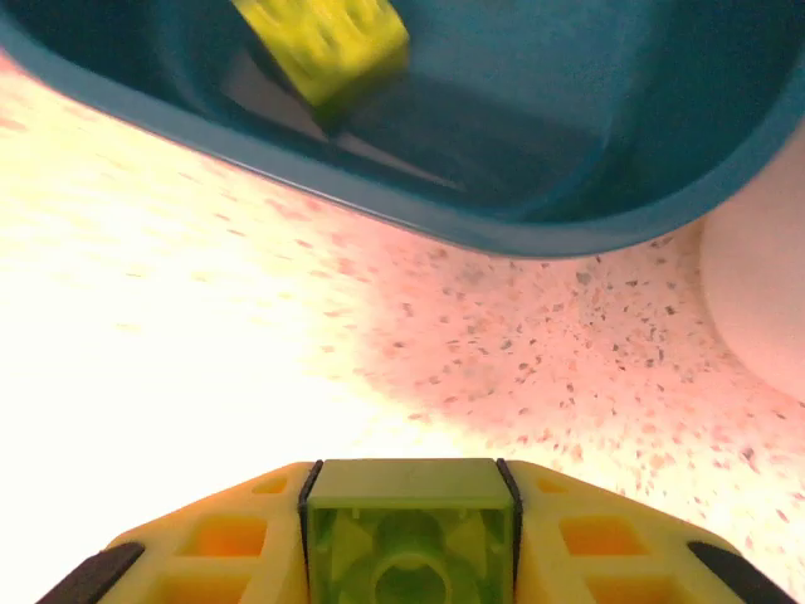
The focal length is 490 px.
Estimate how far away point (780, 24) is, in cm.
9.0
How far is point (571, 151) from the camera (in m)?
0.141
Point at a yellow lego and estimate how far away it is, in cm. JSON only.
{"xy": [333, 47], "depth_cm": 12.4}
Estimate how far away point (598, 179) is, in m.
0.138
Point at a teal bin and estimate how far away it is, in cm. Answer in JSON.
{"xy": [549, 128], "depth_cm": 14.2}
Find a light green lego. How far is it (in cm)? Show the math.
Location: (406, 531)
Endpoints: (307, 531), (512, 531)
Span in the image = 512 - 307 = 205 px
Actual span ≈ 3.0 cm
Depth = focal length × actual span / span in the image = 490 × 3.0 / 205 = 7.2 cm
